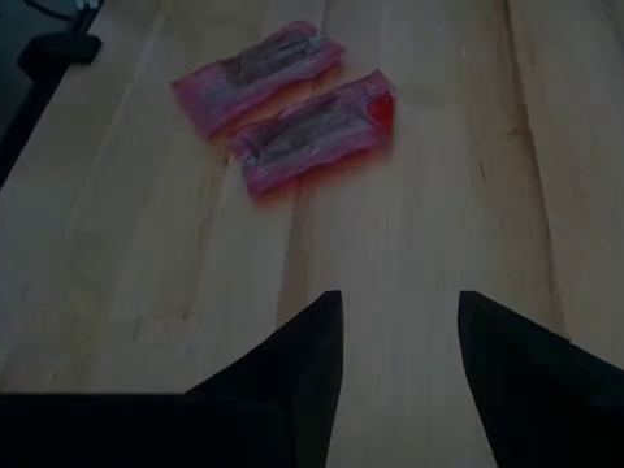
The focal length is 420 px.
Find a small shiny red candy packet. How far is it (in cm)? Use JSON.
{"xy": [224, 90], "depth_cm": 28.5}
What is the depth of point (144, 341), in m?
0.211
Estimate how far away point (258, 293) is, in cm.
21.7
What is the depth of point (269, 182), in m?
0.246
